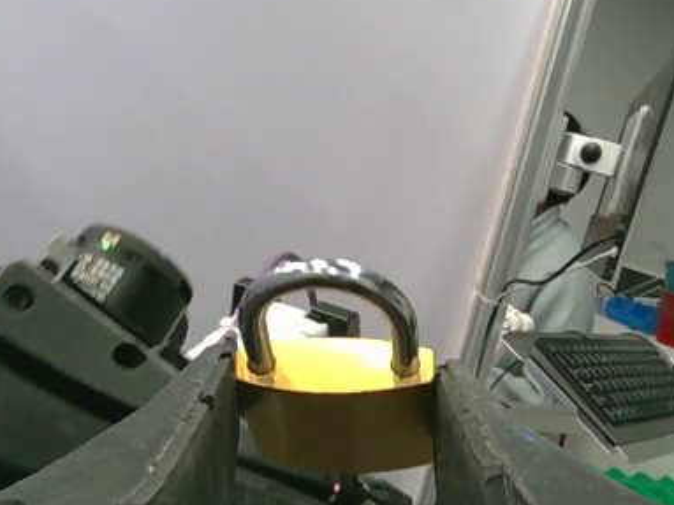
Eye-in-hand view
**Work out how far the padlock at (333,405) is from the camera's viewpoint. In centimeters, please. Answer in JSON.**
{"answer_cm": 12.9}

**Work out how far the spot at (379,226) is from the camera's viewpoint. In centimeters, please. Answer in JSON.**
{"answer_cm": 86.2}

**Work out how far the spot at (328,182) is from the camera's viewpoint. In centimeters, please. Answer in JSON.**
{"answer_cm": 83.9}

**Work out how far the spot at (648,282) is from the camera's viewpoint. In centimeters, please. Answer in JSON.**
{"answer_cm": 358.7}

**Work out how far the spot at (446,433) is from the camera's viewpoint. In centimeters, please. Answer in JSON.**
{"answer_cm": 11.6}

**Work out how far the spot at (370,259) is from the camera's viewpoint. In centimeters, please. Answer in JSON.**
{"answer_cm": 86.7}

